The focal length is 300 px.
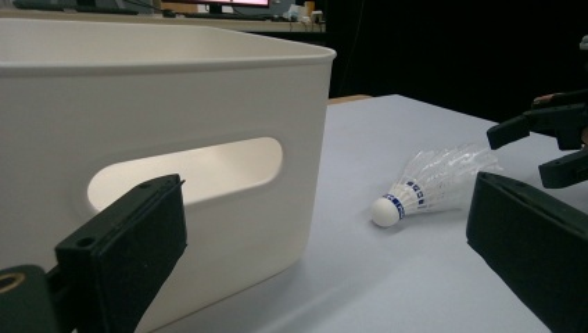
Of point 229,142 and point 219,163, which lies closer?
point 229,142

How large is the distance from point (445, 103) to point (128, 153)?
1.21 m

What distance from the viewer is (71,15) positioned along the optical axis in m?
1.09

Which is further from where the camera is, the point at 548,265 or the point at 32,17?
the point at 32,17

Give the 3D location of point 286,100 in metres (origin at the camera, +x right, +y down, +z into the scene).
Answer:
(-0.004, -0.032, 0.146)

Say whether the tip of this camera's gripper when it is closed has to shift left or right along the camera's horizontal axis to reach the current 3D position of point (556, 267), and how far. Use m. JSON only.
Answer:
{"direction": "right", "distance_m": 0.046}

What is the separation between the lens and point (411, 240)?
25.5 centimetres

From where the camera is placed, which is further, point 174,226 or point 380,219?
point 380,219

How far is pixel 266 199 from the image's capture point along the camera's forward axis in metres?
0.17

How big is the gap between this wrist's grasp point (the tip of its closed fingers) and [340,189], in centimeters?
21.5

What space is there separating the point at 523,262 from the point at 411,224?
21.3cm

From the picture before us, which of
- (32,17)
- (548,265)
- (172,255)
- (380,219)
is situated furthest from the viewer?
(32,17)

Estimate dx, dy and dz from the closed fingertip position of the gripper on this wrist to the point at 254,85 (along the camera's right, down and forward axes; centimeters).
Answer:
(-2.7, -4.3, 1.8)

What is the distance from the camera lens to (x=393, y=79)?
51.66 inches

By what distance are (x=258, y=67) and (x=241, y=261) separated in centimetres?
11.1

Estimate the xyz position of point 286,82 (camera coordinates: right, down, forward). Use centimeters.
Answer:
(-0.4, -3.9, 14.1)

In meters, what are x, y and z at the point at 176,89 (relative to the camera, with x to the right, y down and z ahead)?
(-0.045, -0.029, 0.114)

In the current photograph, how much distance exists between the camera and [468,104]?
105.0 centimetres

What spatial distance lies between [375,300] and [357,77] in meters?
1.43

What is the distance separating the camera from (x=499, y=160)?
1.356 ft

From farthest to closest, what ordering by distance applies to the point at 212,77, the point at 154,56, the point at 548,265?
the point at 154,56
the point at 212,77
the point at 548,265

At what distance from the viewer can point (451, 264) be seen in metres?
0.23

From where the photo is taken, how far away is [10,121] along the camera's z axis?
91mm

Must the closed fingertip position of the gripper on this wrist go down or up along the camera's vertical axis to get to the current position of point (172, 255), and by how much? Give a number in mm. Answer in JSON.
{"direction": "down", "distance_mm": 18}

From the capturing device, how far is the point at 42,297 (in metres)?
0.05

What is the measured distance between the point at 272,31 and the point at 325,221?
147.2 cm
